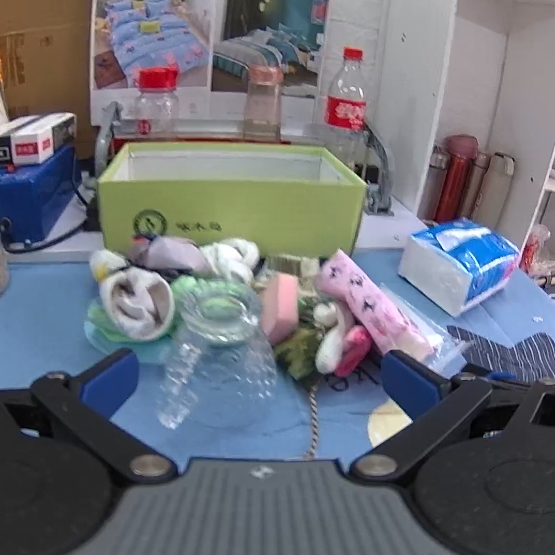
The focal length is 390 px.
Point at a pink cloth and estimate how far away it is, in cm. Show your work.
Position in the image: (340, 278)
Endpoints: (362, 323), (388, 298)
Apparent span = sqrt((388 - 362)**2 + (323 - 298)**2) = 36 px
Real span ~ 2.7 cm
Depth = focal length * real span / apparent span = 390 * 2.7 / 36 = 29.2 cm
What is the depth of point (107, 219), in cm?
36.5
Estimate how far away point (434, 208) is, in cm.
79.9
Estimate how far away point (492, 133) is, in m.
0.750
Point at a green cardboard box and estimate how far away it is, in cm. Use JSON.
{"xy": [288, 199], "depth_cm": 38.5}
